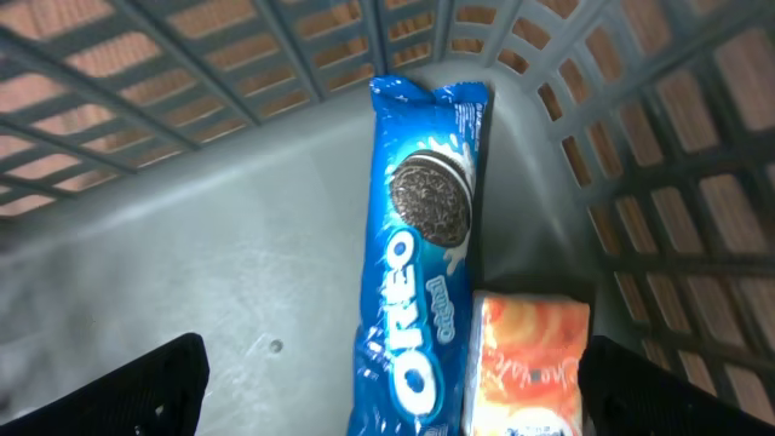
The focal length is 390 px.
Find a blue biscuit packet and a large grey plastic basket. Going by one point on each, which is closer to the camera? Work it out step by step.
Blue biscuit packet: at (409, 353), depth ≈ 18.7 cm
Large grey plastic basket: at (206, 244), depth ≈ 22.0 cm
Depths: 18.7 < 22.0
Closer: blue biscuit packet
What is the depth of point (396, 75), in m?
0.202
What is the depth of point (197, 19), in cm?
12.9
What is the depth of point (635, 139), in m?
0.158
